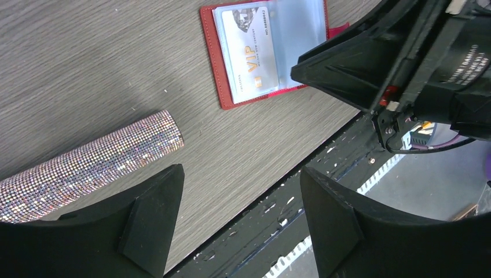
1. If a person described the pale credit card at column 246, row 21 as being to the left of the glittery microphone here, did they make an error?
yes
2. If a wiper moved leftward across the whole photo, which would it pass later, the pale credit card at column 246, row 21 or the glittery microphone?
the glittery microphone
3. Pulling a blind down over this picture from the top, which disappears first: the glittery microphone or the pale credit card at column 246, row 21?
the pale credit card
